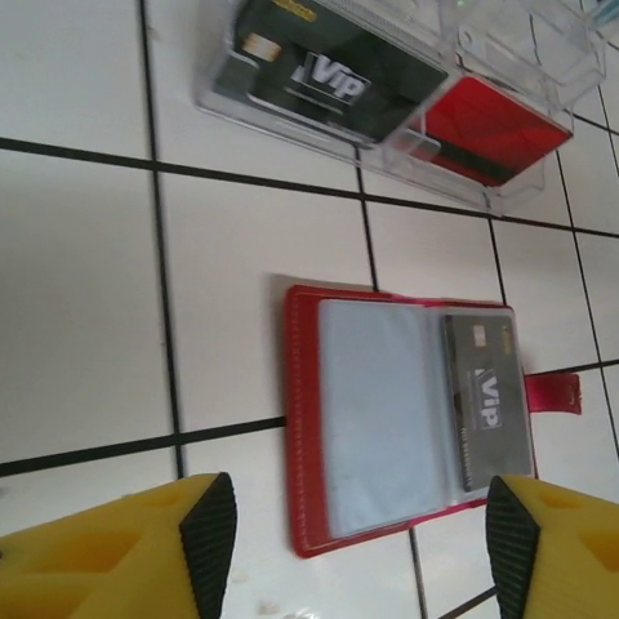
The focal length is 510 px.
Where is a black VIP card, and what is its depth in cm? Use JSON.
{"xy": [485, 402], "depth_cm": 26.1}
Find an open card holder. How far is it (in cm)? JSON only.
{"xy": [375, 431], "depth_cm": 21.7}
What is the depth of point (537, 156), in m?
0.290
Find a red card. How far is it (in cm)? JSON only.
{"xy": [497, 130], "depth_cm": 26.4}
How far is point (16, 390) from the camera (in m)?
0.149
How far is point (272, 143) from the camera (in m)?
0.223
